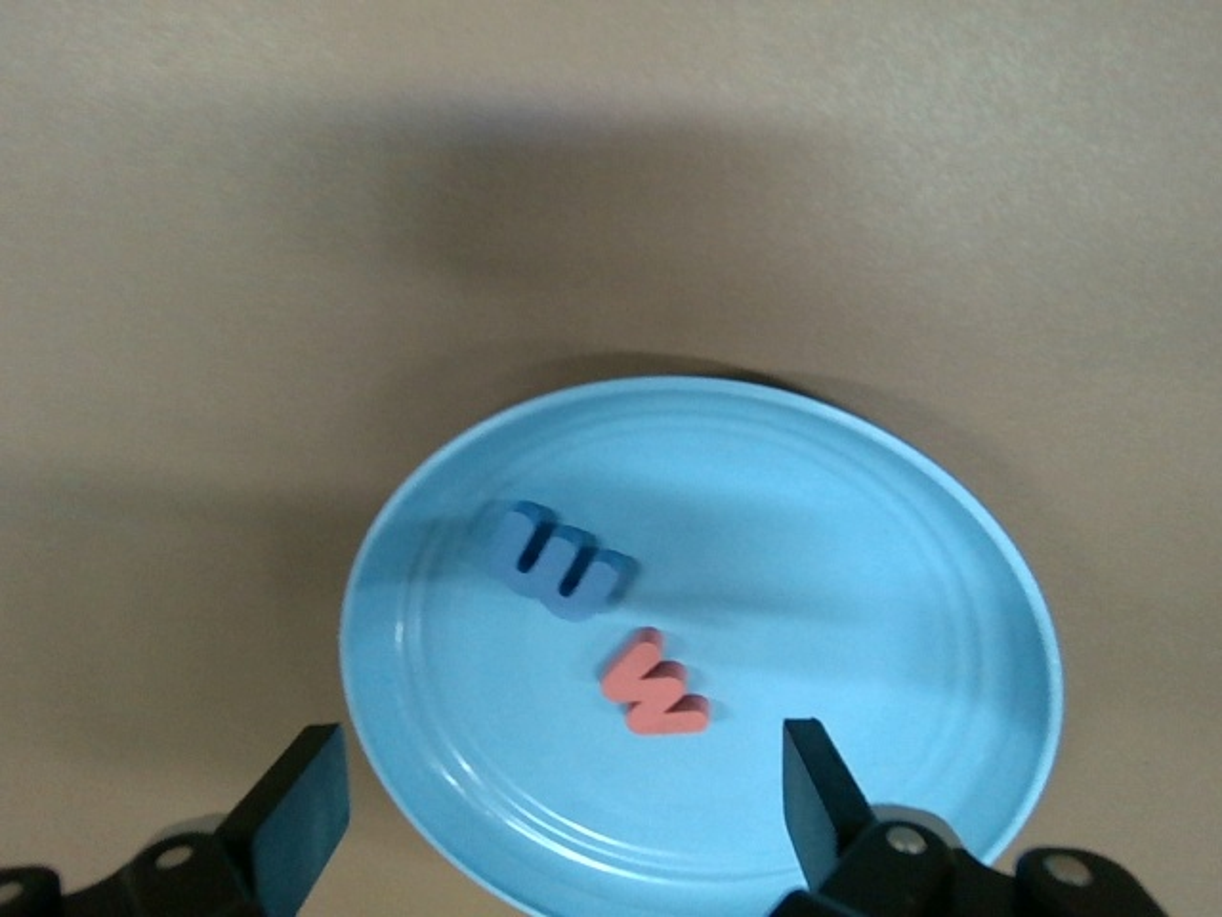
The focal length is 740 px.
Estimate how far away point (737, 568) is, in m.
0.21
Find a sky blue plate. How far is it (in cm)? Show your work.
Position in the image: (825, 577)
Endpoints: (340, 647), (1054, 647)
Size in the image = 1054 - 340 = 714 px
True size ≈ 19.1 cm
Distance from the camera = focal length * true size / size in the image = 740 * 19.1 / 714 = 19.8 cm
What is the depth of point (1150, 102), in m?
0.16
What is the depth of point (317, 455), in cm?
22.0
